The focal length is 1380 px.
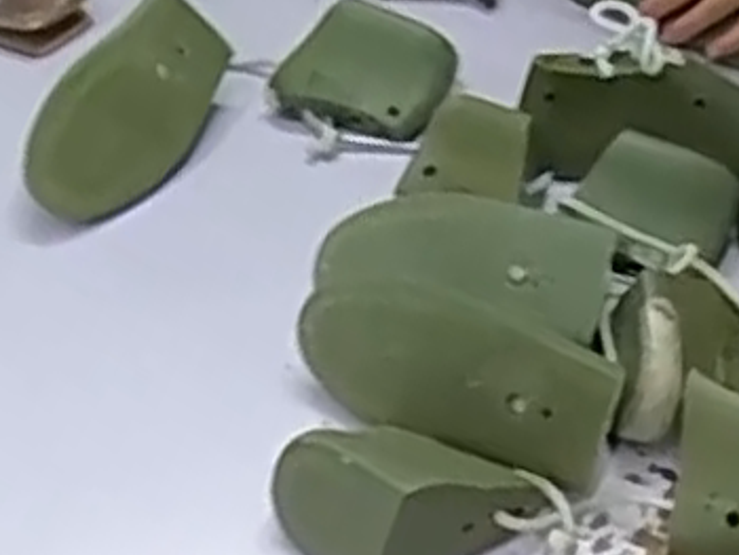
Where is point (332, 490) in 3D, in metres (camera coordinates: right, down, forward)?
(-0.015, 0.092, 0.612)

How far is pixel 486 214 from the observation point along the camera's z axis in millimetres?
696

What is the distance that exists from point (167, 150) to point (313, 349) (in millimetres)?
181

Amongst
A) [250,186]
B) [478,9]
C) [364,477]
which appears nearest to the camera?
[364,477]

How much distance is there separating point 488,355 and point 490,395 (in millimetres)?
19

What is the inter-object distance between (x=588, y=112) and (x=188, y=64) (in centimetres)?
24.6

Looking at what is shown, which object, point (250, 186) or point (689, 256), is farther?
point (250, 186)

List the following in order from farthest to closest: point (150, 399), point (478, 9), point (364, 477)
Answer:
point (478, 9) > point (150, 399) > point (364, 477)

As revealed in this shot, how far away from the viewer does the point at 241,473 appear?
0.67m

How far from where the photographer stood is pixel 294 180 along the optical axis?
84.0 centimetres

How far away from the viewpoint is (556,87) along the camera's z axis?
2.651 feet

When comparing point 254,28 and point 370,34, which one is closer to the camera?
point 370,34

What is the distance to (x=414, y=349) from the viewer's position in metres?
0.66

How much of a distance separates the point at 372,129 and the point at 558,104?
0.391 ft

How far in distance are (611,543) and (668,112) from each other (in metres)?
0.28

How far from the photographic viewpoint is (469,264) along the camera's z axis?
0.69m

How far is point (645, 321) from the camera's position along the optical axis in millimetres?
662

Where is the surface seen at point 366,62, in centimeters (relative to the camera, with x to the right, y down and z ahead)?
(-0.2, -13.3, 85.0)

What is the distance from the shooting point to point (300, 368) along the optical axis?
28.24 inches

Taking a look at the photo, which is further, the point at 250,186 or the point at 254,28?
the point at 254,28

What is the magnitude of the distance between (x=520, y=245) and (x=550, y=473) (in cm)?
11.9

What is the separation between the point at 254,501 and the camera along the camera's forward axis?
0.65 metres

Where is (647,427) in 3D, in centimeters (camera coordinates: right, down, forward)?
(13.3, 7.2, 65.5)
